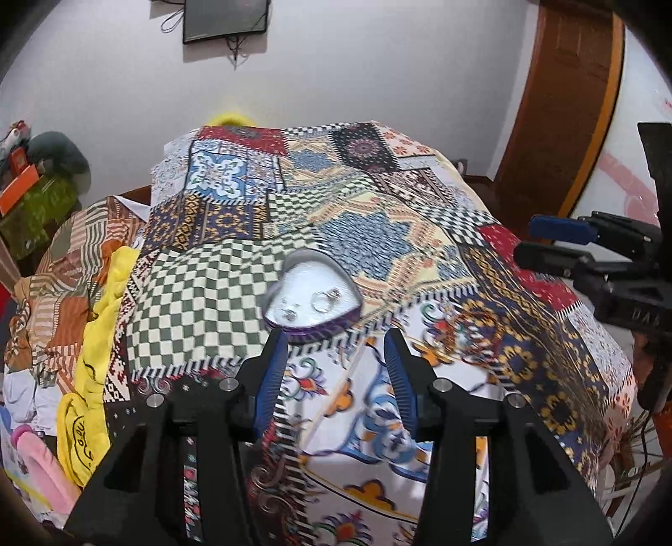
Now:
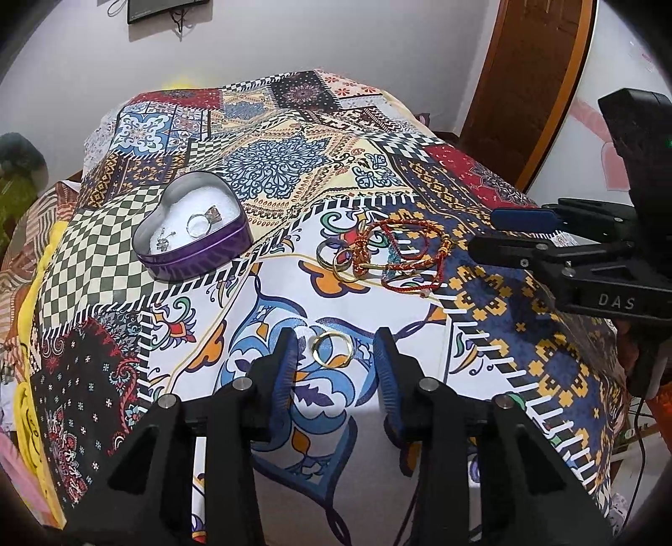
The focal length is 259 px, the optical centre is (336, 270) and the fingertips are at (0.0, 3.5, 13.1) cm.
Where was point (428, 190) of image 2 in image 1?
[485, 277]
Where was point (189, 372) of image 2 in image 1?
[327, 417]
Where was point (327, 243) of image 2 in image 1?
[428, 330]
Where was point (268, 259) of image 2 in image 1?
[381, 335]
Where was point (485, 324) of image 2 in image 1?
[519, 385]
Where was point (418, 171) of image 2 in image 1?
[477, 258]
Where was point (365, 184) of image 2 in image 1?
[445, 277]
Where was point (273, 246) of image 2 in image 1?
[384, 325]
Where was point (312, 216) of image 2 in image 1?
[414, 306]
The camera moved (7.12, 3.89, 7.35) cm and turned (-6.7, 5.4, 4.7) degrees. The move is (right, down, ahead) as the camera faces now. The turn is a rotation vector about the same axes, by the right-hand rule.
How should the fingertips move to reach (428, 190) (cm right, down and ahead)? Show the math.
Match in image 1: (485, 277)
Lens distortion: too large to triangulate
Estimated depth: about 23.9 cm
Right of the camera: about 9.2 cm
Down from the camera: about -8.0 cm
From the fingertips = (right, down, depth) - fingertips = (9.2, -8.0, 23.9) - (0.0, 3.5, 13.1) = (9.2, -11.5, 10.8) cm
Would the fingertips close on that exact spot? no
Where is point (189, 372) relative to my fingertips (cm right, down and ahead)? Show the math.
Match in image 1: (327, 417)
Lens distortion: too large to triangulate
Estimated depth: about 12.7 cm
Right of the camera: about -8.8 cm
Down from the camera: about 6.1 cm
From the fingertips = (right, down, depth) - fingertips = (-8.8, 6.1, 12.7) - (0.0, 3.5, 13.1) = (-8.8, 2.6, -0.4) cm
Would the fingertips close on that exact spot? no
